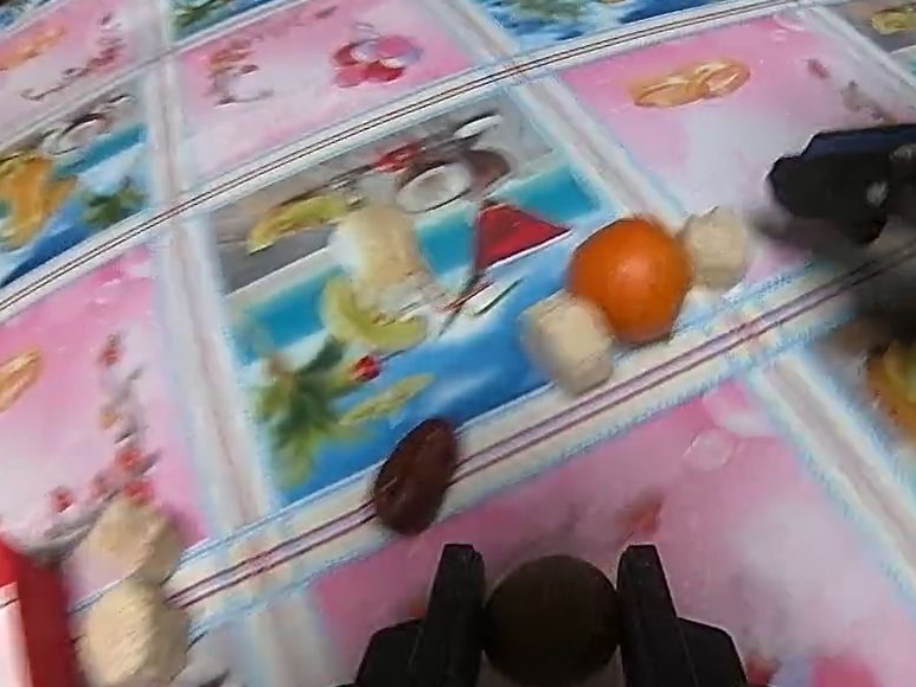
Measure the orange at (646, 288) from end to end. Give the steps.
Physical size ≈ 3.0 cm
Endpoints: (592, 234), (676, 318)
Apparent size = sqrt((676 - 592)^2 + (318 - 234)^2) = 119 px
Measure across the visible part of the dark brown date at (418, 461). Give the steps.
Physical size ≈ 2.9 cm
Endpoints: (391, 530), (437, 418)
Apparent size = sqrt((437 - 391)^2 + (530 - 418)^2) = 121 px
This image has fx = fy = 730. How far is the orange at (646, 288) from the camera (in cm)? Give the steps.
Distance from the camera = focal length * physical size / apparent size = 730 * 3.0 / 119 = 18.4 cm
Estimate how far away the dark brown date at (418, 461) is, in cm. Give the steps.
Distance from the camera = focal length * physical size / apparent size = 730 * 2.9 / 121 = 17.5 cm
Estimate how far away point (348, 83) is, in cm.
28.0
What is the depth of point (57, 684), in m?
0.136
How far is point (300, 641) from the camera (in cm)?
15.7
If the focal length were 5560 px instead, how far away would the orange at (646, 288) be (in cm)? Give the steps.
Distance from the camera = focal length * physical size / apparent size = 5560 * 3.0 / 119 = 140.2 cm
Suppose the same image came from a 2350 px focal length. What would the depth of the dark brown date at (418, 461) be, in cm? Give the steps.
Distance from the camera = focal length * physical size / apparent size = 2350 * 2.9 / 121 = 56.3 cm
